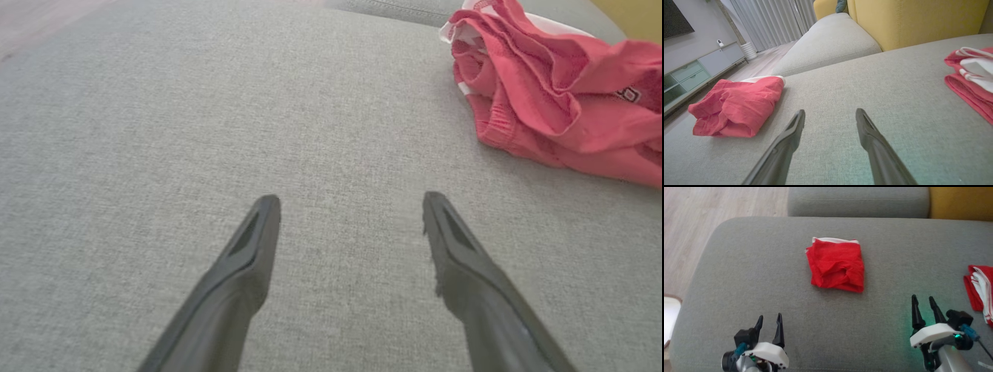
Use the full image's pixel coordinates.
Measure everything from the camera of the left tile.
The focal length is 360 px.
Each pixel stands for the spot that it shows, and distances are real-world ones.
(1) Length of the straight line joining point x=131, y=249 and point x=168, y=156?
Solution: 5.7 cm.
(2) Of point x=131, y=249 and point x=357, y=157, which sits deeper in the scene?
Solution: Point x=357, y=157.
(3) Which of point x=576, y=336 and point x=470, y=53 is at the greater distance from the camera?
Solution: Point x=470, y=53.
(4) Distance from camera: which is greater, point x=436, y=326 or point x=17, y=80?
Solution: Point x=17, y=80.
